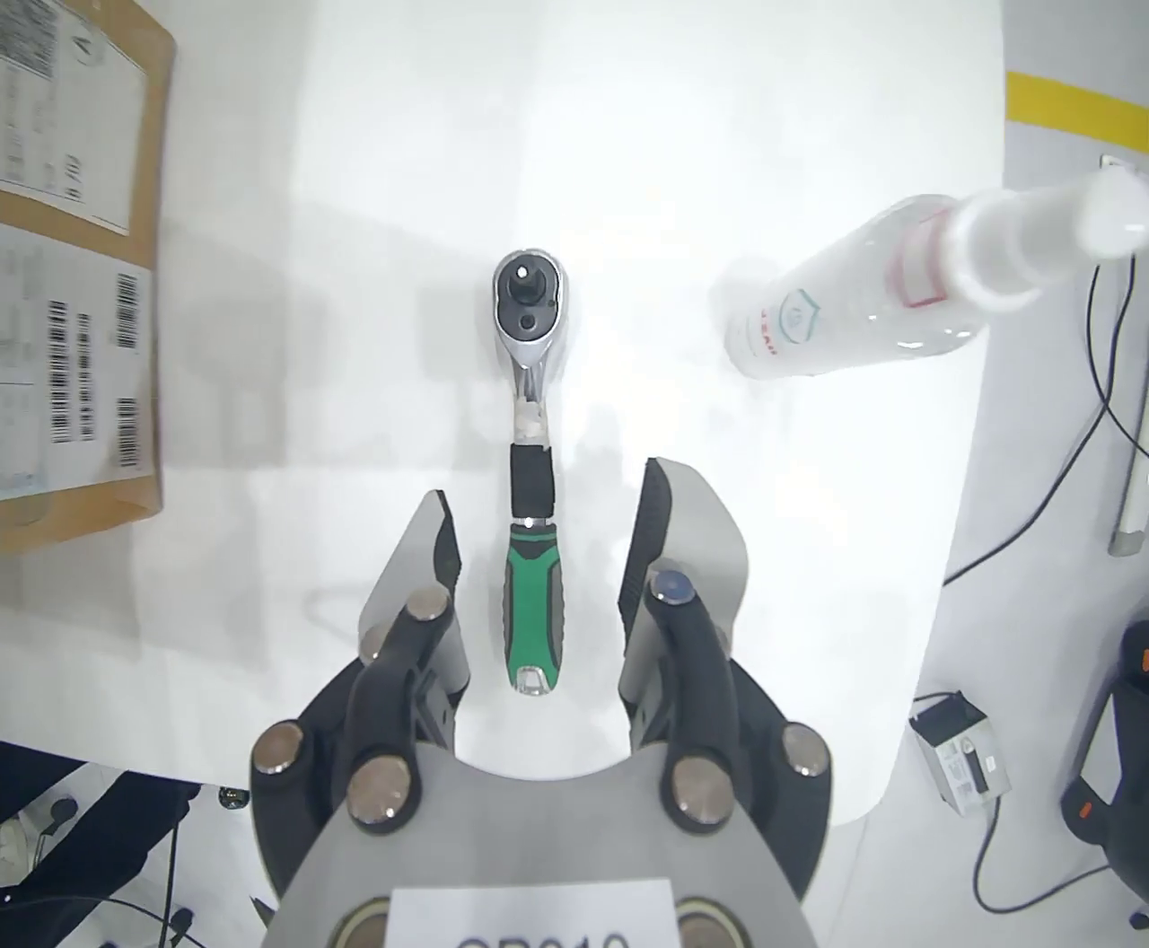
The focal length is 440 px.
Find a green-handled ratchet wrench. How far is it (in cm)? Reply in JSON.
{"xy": [528, 277], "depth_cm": 17.9}
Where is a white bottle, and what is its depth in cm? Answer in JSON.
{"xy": [916, 281], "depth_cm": 9.1}
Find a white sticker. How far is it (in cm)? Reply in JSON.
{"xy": [90, 416], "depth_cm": 17.8}
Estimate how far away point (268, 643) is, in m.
0.23
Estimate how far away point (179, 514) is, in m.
0.22
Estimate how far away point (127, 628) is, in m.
0.24
